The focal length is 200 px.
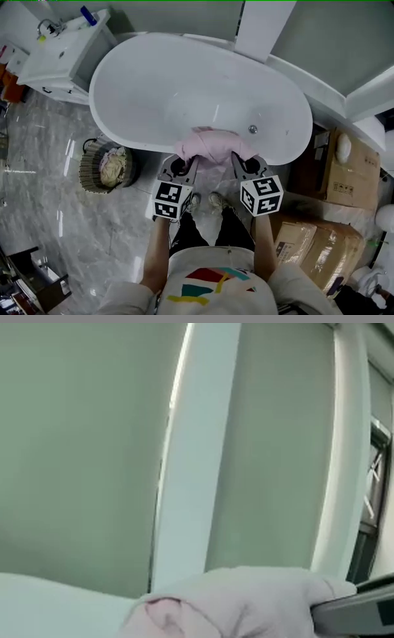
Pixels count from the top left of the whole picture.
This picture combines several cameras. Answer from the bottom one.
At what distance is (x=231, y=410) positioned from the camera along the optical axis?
1.05 meters

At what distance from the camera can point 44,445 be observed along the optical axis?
80.3 cm

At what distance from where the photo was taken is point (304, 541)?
1.09 metres

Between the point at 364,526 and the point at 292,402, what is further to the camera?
the point at 364,526

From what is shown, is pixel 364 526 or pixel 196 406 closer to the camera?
pixel 196 406

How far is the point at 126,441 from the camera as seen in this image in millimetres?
893

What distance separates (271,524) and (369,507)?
1.23 m

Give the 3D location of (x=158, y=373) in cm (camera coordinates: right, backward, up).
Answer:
(-18.0, -96.2, 51.6)

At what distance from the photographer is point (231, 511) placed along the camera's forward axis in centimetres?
99.3

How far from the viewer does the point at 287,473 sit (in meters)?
1.10

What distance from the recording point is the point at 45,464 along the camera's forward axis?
31.31 inches

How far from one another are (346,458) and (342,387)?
541 millimetres

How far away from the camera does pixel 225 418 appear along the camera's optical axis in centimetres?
87.5

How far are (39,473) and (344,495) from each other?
1.60 metres

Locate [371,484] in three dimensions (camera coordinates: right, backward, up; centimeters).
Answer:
(159.3, -152.8, 7.9)

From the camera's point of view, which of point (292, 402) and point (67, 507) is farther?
point (292, 402)

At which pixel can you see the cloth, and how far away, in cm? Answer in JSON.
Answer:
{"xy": [228, 609], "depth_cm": 8.8}

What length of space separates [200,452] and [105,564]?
0.64 metres
